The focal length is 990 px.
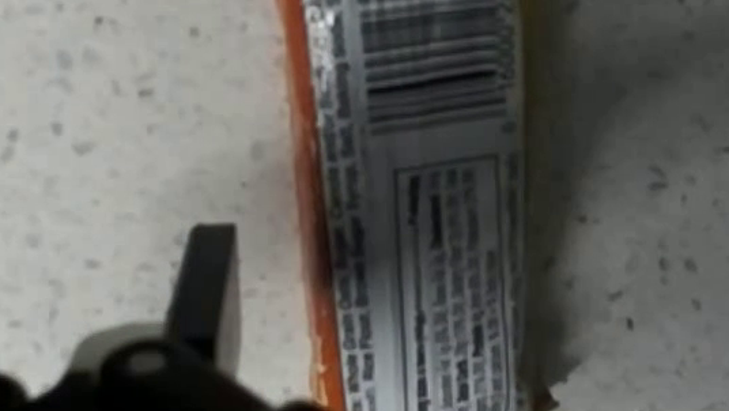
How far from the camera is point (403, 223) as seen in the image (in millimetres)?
164

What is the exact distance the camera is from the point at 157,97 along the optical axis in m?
0.18

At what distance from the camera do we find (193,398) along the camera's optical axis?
0.11 m

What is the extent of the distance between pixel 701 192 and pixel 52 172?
12.5cm

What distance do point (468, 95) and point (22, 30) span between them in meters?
0.08

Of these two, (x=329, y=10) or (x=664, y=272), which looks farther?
(x=664, y=272)

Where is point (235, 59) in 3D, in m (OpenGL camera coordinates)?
(-0.023, 0.026, -0.177)

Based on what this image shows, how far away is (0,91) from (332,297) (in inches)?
2.73

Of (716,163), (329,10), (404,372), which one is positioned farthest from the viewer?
(716,163)

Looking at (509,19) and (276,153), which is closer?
(509,19)

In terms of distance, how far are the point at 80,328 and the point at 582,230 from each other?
0.10 metres

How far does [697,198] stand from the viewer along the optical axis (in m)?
0.20

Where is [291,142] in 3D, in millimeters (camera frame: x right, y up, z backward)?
(-13, 11, -169)

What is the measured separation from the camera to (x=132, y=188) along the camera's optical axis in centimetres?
18.3

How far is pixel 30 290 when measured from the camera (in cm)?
18.7

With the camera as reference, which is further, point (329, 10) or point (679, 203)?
point (679, 203)

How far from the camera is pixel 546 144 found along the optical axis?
0.628 ft

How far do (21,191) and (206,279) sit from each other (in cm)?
6.0

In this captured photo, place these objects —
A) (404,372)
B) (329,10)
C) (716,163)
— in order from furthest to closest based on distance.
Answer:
(716,163), (404,372), (329,10)

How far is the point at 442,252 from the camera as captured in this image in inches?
6.56

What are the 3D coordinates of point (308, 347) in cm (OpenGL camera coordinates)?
(-1.1, -2.8, -19.9)

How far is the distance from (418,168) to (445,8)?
2.6cm

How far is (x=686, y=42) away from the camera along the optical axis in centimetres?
18.8
